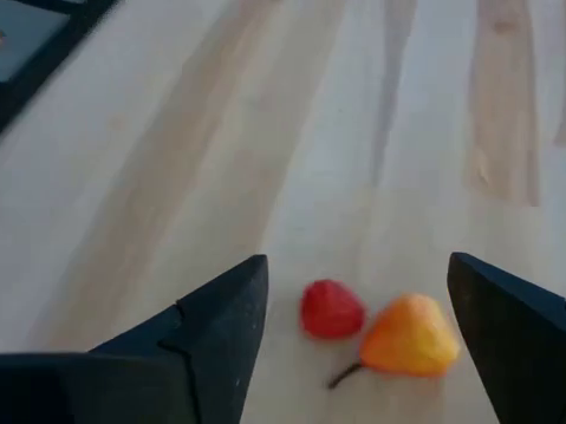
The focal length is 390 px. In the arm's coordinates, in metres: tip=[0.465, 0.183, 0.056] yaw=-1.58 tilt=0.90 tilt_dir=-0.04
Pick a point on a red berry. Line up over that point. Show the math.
Red berry: at (332, 308)
Where the gripper would land: (353, 319)
Gap right in the picture ≈ -0.008 m
Gap up in the picture ≈ 0.003 m
Picture right, in the arm's axes = (cos(yaw), sin(yaw)) = (cos(-1.58), sin(-1.58)) = (-0.009, -1.000)
Picture up, in the arm's axes = (-sin(yaw), cos(yaw)) = (1.000, -0.009)
Move = gap right × picture right + gap up × picture up = -0.008 × (-0.009, -1.000) + 0.003 × (1.000, -0.009) = (0.003, 0.008) m
Goal = tip + move = (0.465, 0.183) + (0.003, 0.008) = (0.468, 0.191) m
Distance to move = √(0.003² + 0.008²) = 0.009 m
Lined up to begin with (within 0.02 m)? 0.009 < 0.02, so yes
